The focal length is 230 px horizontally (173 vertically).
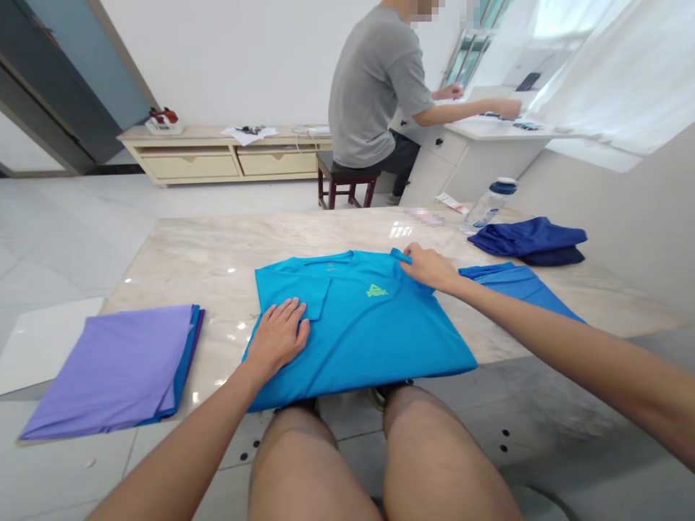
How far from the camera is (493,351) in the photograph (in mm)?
466

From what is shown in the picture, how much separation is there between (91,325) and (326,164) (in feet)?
4.142

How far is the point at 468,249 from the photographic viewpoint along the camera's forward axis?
740mm

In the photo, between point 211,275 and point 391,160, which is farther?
point 391,160

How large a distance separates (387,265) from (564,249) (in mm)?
537

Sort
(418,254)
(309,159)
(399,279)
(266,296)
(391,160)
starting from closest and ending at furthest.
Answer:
1. (418,254)
2. (266,296)
3. (399,279)
4. (391,160)
5. (309,159)

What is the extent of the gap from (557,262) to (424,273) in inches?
21.14

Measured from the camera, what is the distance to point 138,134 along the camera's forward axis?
1.377m

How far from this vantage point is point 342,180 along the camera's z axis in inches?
55.22

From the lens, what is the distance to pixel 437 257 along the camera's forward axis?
452mm

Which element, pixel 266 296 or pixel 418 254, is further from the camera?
pixel 266 296

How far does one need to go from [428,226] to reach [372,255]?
29.4 centimetres

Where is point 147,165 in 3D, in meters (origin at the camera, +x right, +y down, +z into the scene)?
(-1.444, -0.912, 1.556)

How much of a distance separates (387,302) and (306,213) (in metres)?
0.516

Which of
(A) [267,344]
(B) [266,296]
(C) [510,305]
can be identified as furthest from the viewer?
(B) [266,296]

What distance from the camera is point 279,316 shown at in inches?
17.58

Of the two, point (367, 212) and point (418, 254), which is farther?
point (367, 212)

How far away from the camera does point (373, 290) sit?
1.823ft

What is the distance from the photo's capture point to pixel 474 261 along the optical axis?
0.679 metres

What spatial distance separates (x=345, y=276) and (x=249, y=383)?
352mm

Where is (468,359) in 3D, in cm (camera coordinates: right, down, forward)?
(23.5, 25.7, 45.1)

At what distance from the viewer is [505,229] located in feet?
2.406

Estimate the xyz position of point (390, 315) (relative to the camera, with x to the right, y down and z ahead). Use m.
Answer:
(0.092, 0.161, 0.500)
